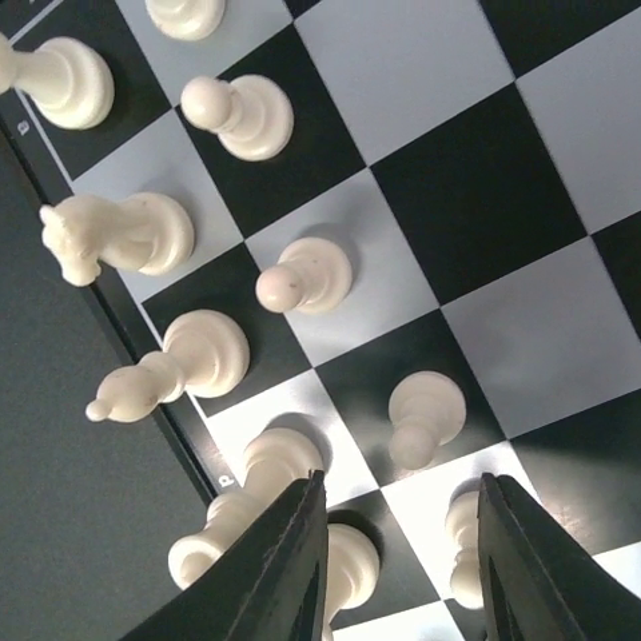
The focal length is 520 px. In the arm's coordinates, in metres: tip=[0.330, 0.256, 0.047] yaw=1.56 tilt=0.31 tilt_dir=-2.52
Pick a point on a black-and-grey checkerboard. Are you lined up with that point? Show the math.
Black-and-grey checkerboard: at (566, 190)
Going straight down, the gripper lands at: (419, 454)
Offset right in the image ~ 0.028 m
Offset up in the image ~ 0.056 m
Image right, in the arm's axes = (cos(yaw), sin(yaw)) = (cos(1.56), sin(1.56)) = (0.011, 1.000)
Image up, in the arm's axes = (-sin(yaw), cos(yaw)) = (-1.000, 0.011)
Move = offset right * image right + offset up * image up = 0.028 * (0.011, 1.000) + 0.056 * (-1.000, 0.011) = (-0.056, 0.029) m
Target = tip + move = (0.330, 0.256) + (-0.056, 0.029) = (0.274, 0.285) m
Length of the move = sqrt((-0.056)**2 + 0.029**2) = 0.063 m
Lined up (within 0.02 m)? 0.063 >= 0.02, so no
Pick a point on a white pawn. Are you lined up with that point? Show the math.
White pawn: at (246, 110)
Going straight down, the gripper lands at: (419, 454)
Offset right in the image ~ -0.030 m
Offset up in the image ~ 0.072 m
Image right, in the arm's axes = (cos(yaw), sin(yaw)) = (cos(1.56), sin(1.56)) = (0.011, 1.000)
Image up, in the arm's axes = (-sin(yaw), cos(yaw)) = (-1.000, 0.011)
Move = offset right * image right + offset up * image up = -0.030 * (0.011, 1.000) + 0.072 * (-1.000, 0.011) = (-0.072, -0.029) m
Target = tip + move = (0.330, 0.256) + (-0.072, -0.029) = (0.258, 0.227) m
Length of the move = sqrt((-0.072)**2 + (-0.029)**2) = 0.078 m
Lined up (within 0.02 m)? 0.078 >= 0.02, so no
